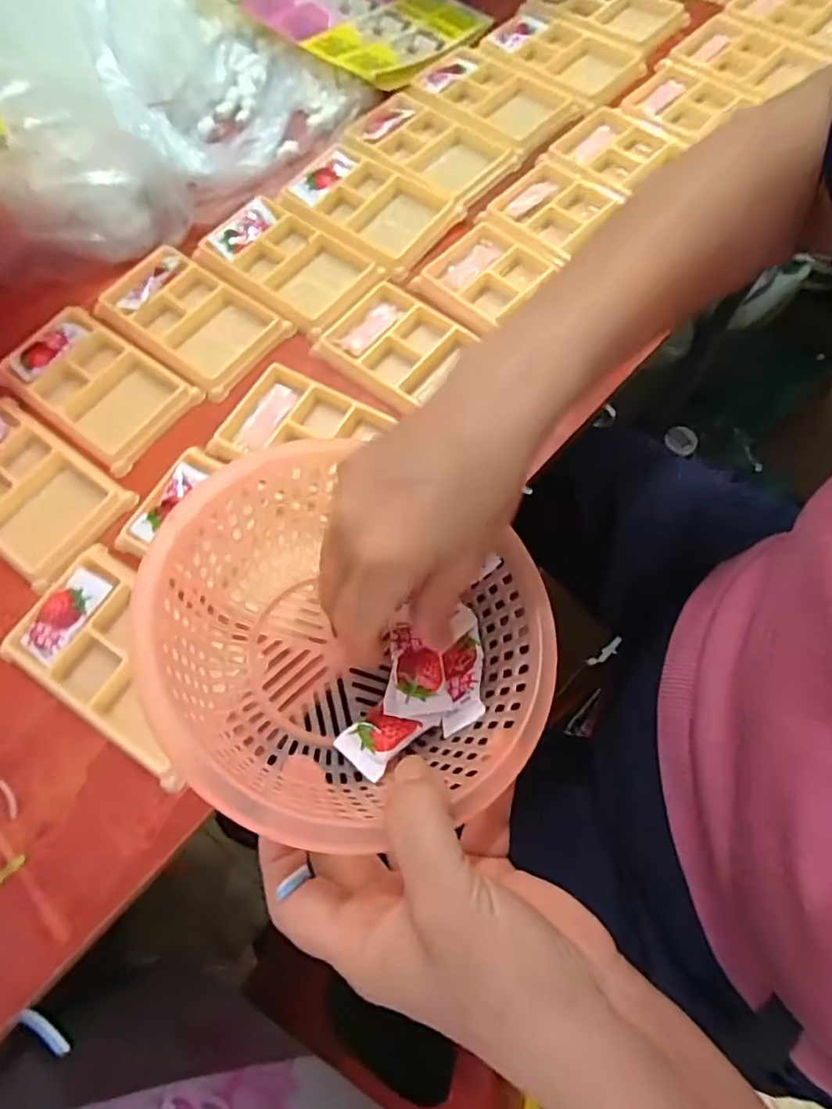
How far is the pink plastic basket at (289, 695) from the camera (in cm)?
24.6
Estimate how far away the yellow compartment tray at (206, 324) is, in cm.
40.5
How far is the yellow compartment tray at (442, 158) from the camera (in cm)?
45.4
